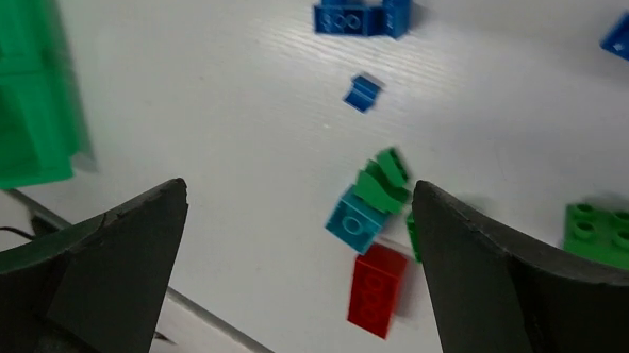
The gripper tips — how far from the green square brick located at x=603, y=236? (in centimetres) Digits only. -> 15.0
I need to line up with the small red lego located at x=379, y=270. How far sideways? (in centimetres) Digits only. Count left as positive. -> -4.9
Determine the axial distance between the fingertips and the small red lego located at x=379, y=270. (in centimetres) Digits only. -> 2.8
